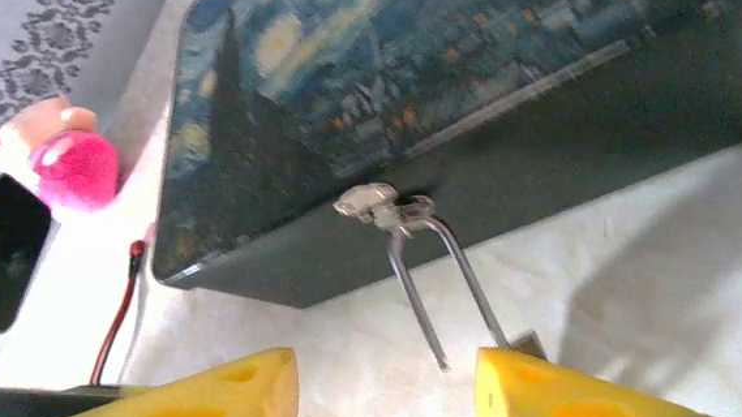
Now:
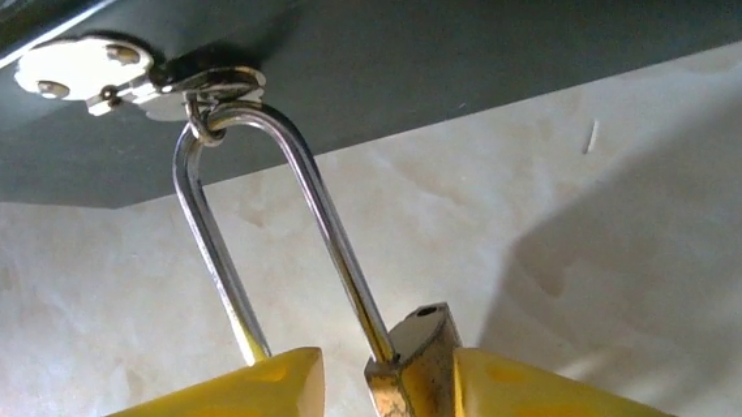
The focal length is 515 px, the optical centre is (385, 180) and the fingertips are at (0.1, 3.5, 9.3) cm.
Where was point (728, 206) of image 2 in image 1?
[688, 257]
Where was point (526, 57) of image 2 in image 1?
[560, 185]
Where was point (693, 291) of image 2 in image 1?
[677, 307]
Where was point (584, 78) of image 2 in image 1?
[598, 196]
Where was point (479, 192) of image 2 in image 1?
[547, 267]
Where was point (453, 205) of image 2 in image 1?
[532, 277]
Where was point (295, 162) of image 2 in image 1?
[450, 248]
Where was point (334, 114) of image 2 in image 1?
[463, 225]
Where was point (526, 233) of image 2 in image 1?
[578, 288]
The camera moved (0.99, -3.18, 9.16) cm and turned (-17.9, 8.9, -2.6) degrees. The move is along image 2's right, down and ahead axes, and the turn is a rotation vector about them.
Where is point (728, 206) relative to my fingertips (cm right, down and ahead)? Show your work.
In image 1: (688, 257)
Lens distortion: small
With the camera's turn undone = (688, 257) rotated by (17.9, -8.9, 2.6) degrees = (588, 106)
Disparity in x = 588 − 728 = -140 px
Pixels from centre = 588 − 385 = 203 px
Depth = (focal length × move right − pixels from centre × move ahead) ÷ disparity = (515 × 0.99 − 203 × 9.16) ÷ (-140) = (509.85 − 1859.48) ÷ (-140) = -1349.63 ÷ (-140) = 9.6 cm
Right of the camera = (x − centre x) × depth ÷ focal length = (728 − 385) × 9.6 ÷ 515 = 6.4 cm
Down from the camera = (y − centre y) × depth ÷ focal length = (206 − 180) × 9.6 ÷ 515 = 0.5 cm
From the fingertips = (right, down, depth) − fingertips = (6.4, 0.5, 9.6) − (0.1, 3.5, 9.3) = (6.3, -3.0, 0.3) cm
Between the fingers? no
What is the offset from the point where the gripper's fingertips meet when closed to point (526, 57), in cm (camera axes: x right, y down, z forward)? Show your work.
In image 1: (560, 185)
Lens distortion: small
With the camera's turn undone = (560, 185) rotated by (17.9, -8.9, 2.6) degrees = (483, 28)
Disparity in x = 483 − 526 = -43 px
Pixels from centre = 483 − 385 = 98 px
Depth = (focal length × move right − pixels from centre × move ahead) ÷ disparity = (515 × 0.99 − 98 × 9.16) ÷ (-43) = (509.85 − 897.68) ÷ (-43) = -387.83 ÷ (-43) = 9.0 cm
Right of the camera = (x − centre x) × depth ÷ focal length = (526 − 385) × 9.0 ÷ 515 = 2.5 cm
Down from the camera = (y − centre y) × depth ÷ focal length = (57 − 180) × 9.0 ÷ 515 = -2.1 cm
From the fingertips = (right, down, depth) − fingertips = (2.5, -2.1, 9.0) − (0.1, 3.5, 9.3) = (2.4, -5.6, -0.3) cm
Between the fingers? no
